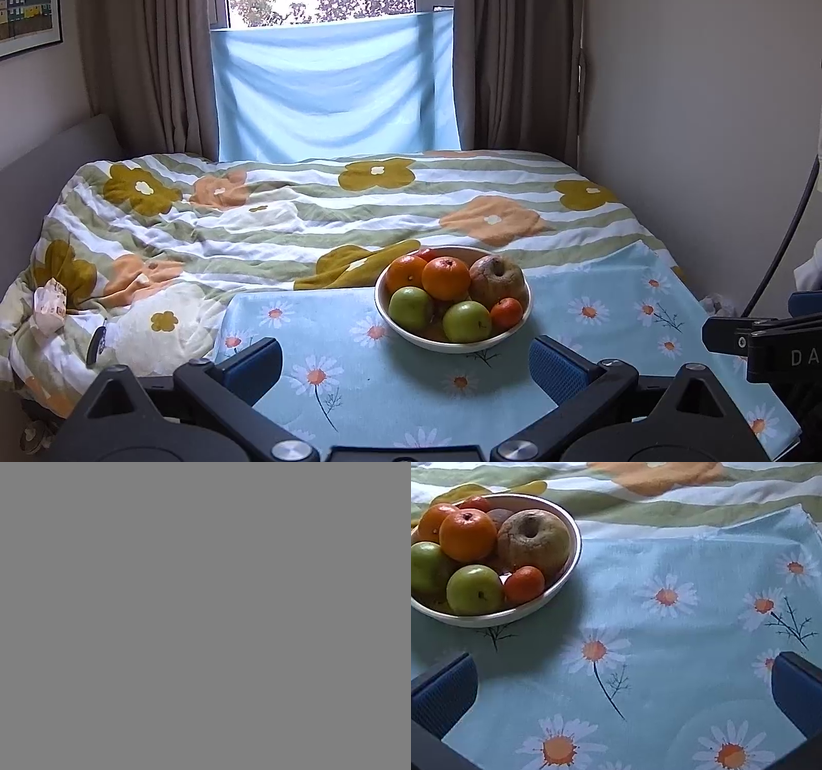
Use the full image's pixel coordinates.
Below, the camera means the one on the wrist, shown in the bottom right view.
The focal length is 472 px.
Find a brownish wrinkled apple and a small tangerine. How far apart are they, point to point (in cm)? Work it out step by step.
Brownish wrinkled apple: pixel (534, 539), depth ≈ 44.8 cm
Small tangerine: pixel (525, 584), depth ≈ 41.9 cm
Offset across the image ≈ 4.0 cm
Depth offset = 44.8 − 41.9 = 2.9 cm
Straight-line distance = √(offset across the image² + depth offset²) = √(4.0² + 2.9²) = 4.9 cm
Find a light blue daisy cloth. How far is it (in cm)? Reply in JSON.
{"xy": [678, 637], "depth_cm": 43.4}
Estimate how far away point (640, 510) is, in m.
0.896
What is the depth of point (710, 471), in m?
0.989
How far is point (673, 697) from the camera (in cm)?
38.3
